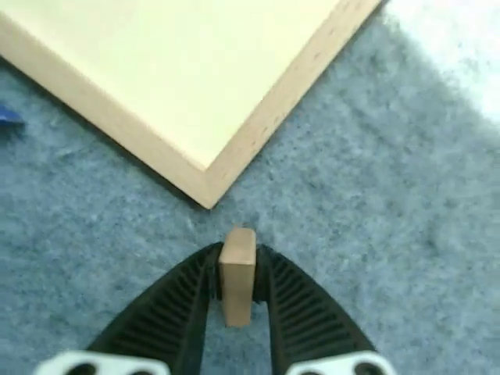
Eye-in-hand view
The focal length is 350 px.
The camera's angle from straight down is 11 deg.
